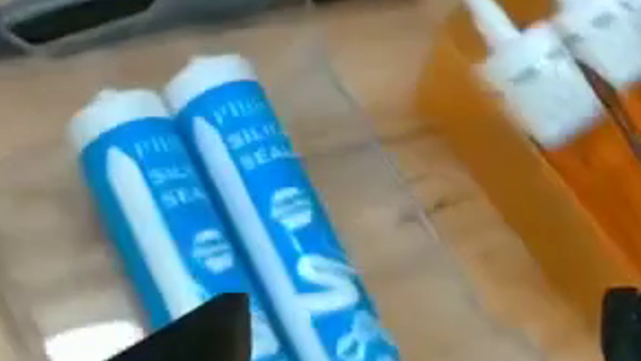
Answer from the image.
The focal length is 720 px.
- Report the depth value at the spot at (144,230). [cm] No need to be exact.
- Its depth is about 32 cm.
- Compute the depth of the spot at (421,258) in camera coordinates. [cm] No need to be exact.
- Maybe 41 cm.
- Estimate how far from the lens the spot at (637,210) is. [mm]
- The depth is 372 mm.
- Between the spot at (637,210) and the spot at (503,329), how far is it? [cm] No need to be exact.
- 10 cm
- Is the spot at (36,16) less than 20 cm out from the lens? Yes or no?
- no
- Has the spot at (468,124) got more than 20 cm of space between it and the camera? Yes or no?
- yes
